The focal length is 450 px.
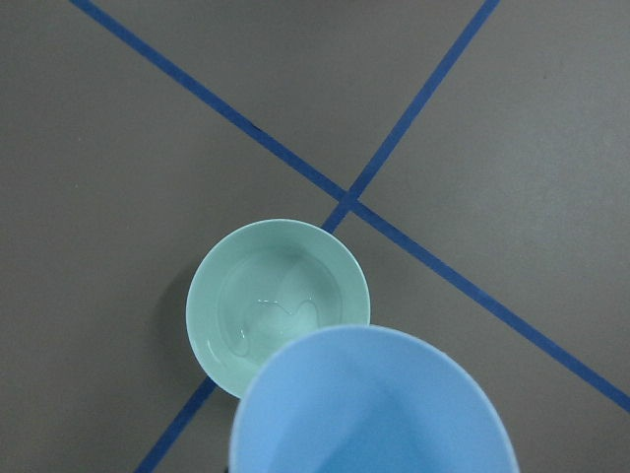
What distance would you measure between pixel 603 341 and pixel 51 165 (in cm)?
44.6

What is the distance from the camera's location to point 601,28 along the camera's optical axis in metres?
0.395

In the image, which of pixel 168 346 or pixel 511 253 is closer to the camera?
pixel 168 346

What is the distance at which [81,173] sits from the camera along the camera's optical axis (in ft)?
1.148

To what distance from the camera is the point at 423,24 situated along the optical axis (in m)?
0.387

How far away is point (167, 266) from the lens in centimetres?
34.1

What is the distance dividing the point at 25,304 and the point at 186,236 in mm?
125

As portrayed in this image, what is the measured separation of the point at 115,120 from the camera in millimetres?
359

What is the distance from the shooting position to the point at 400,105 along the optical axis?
0.374 m

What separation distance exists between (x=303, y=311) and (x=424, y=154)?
0.522ft

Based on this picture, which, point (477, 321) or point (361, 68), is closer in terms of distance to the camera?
point (477, 321)

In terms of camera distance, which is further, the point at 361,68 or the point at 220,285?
the point at 361,68

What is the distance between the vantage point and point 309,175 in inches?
14.18

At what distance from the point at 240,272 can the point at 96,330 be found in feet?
0.368

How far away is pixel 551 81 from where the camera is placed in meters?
0.384

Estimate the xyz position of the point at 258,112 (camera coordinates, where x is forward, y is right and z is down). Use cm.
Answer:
(36.7, -4.6, -9.8)

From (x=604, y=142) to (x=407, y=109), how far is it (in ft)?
0.551

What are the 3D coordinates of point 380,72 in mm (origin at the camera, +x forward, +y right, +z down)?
(378, 54, -135)

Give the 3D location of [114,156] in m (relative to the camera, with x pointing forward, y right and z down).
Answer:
(0.354, -0.156, -0.061)

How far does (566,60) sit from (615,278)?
0.615ft

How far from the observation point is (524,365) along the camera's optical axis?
342 millimetres
